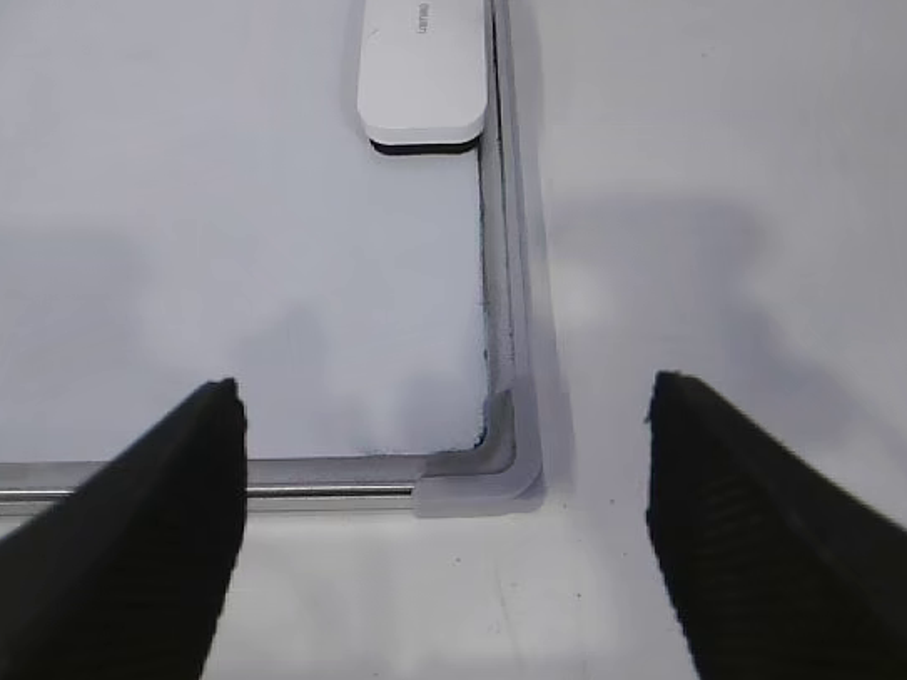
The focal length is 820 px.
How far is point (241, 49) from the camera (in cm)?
44.5
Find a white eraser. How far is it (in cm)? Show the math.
Position in the image: (423, 72)
Opposite edges: (361, 55), (485, 55)
Span in pixels = 485 − 361 = 124 px
Real span ≈ 5.9 cm
Distance from the camera = focal length × real span / span in pixels = 820 × 5.9 / 124 = 39.0 cm
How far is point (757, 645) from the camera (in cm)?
8.6
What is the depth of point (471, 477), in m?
0.289
